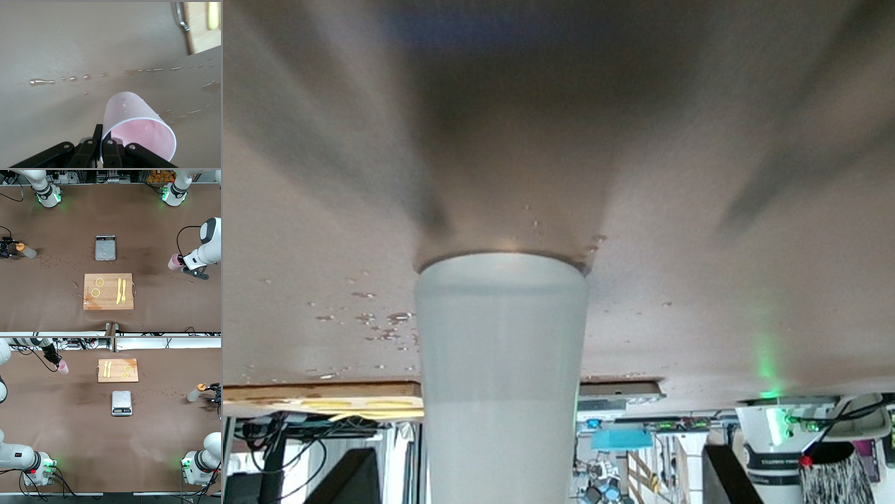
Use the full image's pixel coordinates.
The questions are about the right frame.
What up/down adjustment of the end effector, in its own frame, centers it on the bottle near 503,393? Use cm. Up by 0.8 centimeters
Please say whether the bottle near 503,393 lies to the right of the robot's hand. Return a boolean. False
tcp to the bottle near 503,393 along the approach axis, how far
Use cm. 2.8 centimeters
